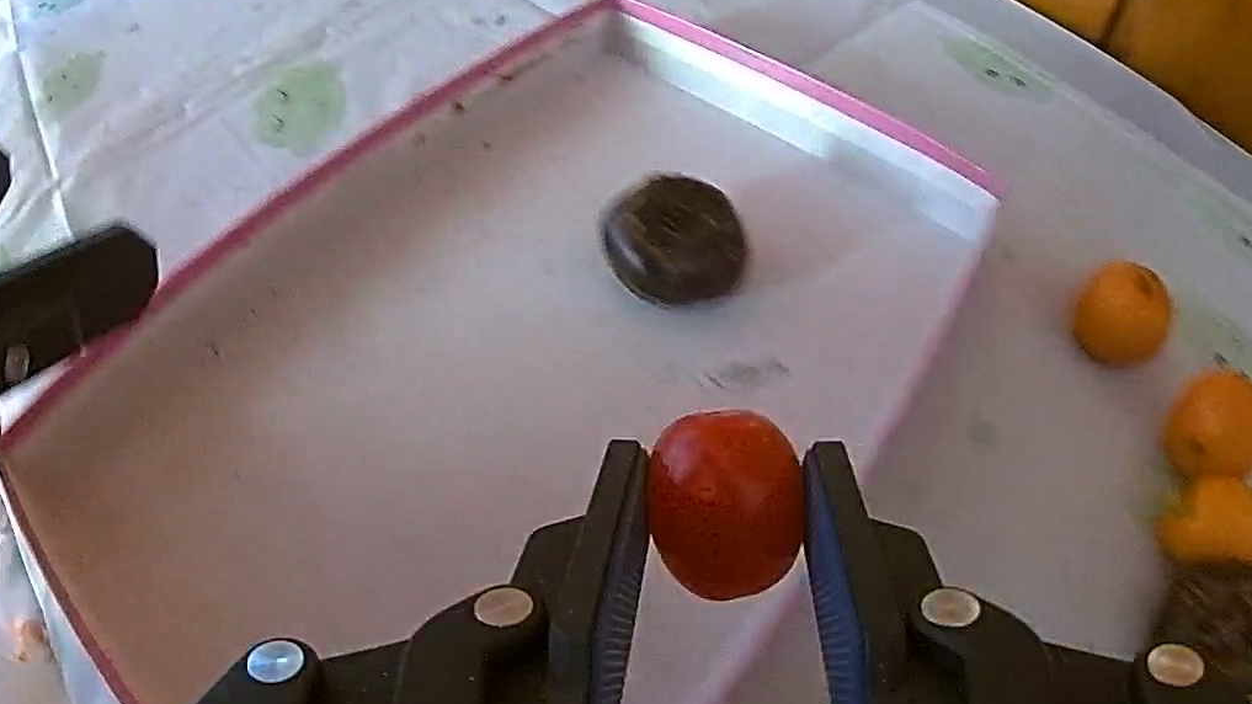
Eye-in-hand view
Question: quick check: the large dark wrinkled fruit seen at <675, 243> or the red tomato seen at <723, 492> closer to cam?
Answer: The red tomato

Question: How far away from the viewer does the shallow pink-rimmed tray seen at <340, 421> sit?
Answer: About 7.8 inches

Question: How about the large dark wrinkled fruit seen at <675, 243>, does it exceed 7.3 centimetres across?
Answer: No

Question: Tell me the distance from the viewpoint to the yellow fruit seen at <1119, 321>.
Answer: About 9.7 inches

